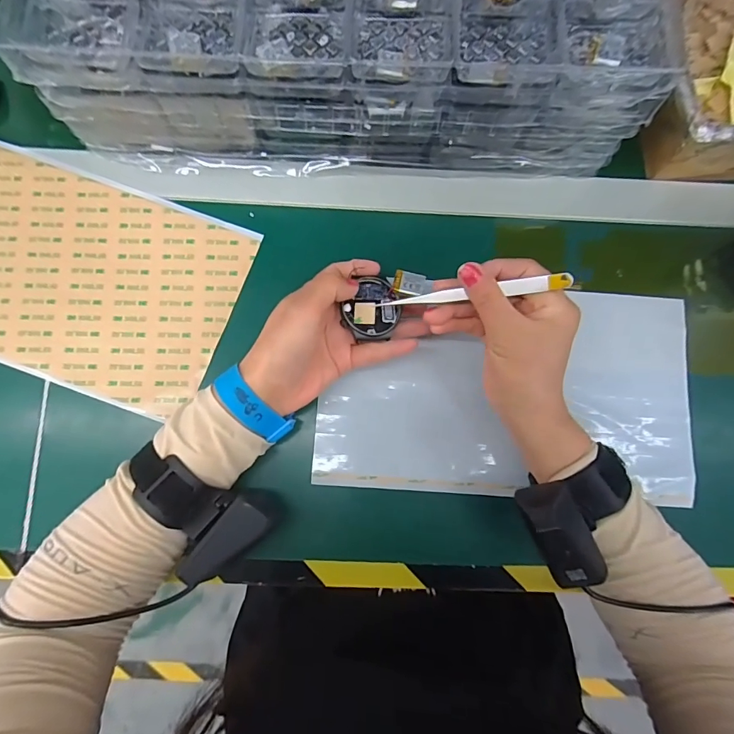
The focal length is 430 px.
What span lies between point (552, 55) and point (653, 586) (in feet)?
1.17

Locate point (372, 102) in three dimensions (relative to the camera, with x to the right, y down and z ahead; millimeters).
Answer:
(4, -190, 310)

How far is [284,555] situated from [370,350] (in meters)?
0.17

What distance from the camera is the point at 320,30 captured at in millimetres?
297

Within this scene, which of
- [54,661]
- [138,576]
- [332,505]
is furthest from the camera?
[332,505]

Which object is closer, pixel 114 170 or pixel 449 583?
pixel 114 170

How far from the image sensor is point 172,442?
0.903 feet

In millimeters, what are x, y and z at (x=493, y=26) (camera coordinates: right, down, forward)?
(88, -236, 299)

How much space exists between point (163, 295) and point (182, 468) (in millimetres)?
152

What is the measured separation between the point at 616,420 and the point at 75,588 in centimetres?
39.4

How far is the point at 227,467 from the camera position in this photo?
287 millimetres

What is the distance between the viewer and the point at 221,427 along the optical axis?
27.6 centimetres

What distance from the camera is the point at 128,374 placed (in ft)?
1.11

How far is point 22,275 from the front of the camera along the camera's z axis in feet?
1.14

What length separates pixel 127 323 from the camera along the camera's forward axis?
345mm

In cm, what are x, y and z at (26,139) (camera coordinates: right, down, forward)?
(-32.7, -21.8, 41.4)

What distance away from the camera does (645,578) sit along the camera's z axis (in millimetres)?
275

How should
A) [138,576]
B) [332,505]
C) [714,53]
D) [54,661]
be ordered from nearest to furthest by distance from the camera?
[54,661]
[138,576]
[332,505]
[714,53]

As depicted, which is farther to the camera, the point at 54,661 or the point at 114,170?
the point at 114,170

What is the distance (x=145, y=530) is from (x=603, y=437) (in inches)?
13.52

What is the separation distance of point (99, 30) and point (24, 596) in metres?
0.36

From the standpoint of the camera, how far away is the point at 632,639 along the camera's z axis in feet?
0.94
